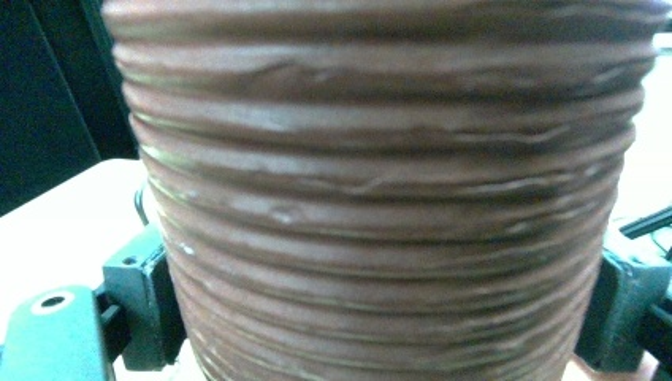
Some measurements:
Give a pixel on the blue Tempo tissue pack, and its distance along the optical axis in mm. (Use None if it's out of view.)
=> None
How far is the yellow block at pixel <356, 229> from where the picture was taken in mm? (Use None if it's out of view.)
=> None
